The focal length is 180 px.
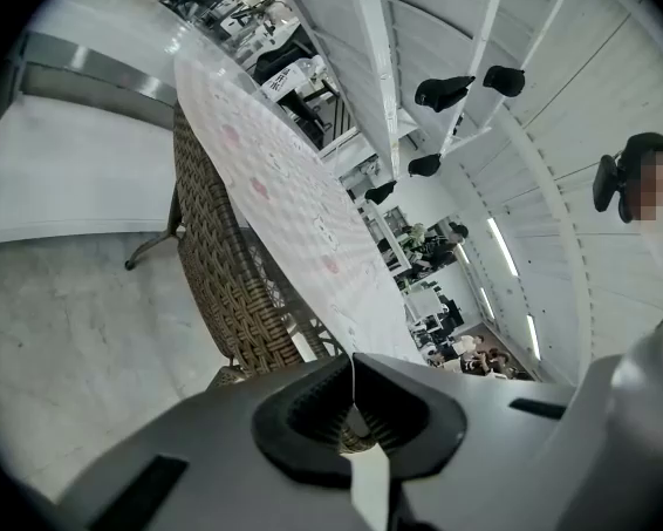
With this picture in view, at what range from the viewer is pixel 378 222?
1.484m

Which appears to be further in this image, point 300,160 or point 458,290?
point 458,290

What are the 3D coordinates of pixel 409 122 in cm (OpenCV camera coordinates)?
(62.4, -119.3, 113.7)

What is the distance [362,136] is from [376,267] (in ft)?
4.429

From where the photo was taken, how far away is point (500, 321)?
11.124 feet

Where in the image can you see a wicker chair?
(224, 276)

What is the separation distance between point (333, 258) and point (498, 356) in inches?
159.63

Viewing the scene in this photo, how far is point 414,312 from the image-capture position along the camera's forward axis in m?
2.346

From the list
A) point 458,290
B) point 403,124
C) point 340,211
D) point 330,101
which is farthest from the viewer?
point 458,290

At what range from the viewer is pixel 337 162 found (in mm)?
1445

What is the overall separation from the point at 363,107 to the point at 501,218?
11.116ft

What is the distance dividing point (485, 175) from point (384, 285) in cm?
342.2

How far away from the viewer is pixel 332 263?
0.967 ft

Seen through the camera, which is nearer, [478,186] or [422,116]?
[422,116]

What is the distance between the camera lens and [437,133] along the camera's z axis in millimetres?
906

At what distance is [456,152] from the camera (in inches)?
104.11

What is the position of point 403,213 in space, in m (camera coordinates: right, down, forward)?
(1.833, -1.328, 4.195)

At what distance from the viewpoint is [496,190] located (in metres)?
2.169
